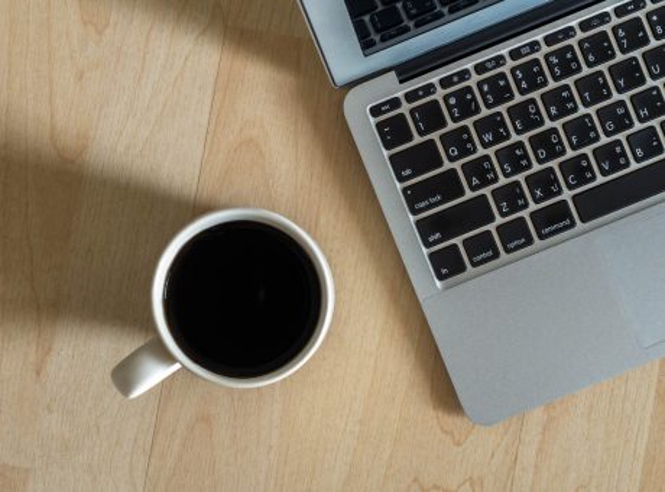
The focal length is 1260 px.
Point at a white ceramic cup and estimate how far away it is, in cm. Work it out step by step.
Location: (166, 345)
Opposite edges: (114, 382), (314, 243)
Size in the image = √((314 − 114)² + (382 − 243)²) = 244 px
True size ≈ 11.8 cm
Distance from the camera = focal length × true size / size in the image = 1260 × 11.8 / 244 = 60.9 cm
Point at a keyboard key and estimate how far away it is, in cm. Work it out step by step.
Location: (456, 222)
Opposite edges: (419, 235), (490, 207)
Size in the image = √((490 − 419)² + (235 − 207)²) = 76 px
True size ≈ 4.0 cm
Distance from the camera = focal length × true size / size in the image = 1260 × 4.0 / 76 = 66.3 cm
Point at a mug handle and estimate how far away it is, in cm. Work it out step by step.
Location: (143, 369)
Opposite edges: (116, 387), (169, 352)
Size in the image = √((169 − 116)² + (387 − 352)²) = 64 px
True size ≈ 3.1 cm
Distance from the camera = focal length × true size / size in the image = 1260 × 3.1 / 64 = 61.0 cm
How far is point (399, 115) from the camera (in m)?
0.661
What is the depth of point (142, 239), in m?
0.683
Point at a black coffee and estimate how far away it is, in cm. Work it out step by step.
Location: (242, 298)
Opposite edges: (165, 303), (320, 294)
Size in the image = √((320 − 165)² + (303 − 294)²) = 155 px
True size ≈ 7.9 cm
Distance from the camera = focal length × true size / size in the image = 1260 × 7.9 / 155 = 64.2 cm
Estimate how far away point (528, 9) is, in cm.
66.0
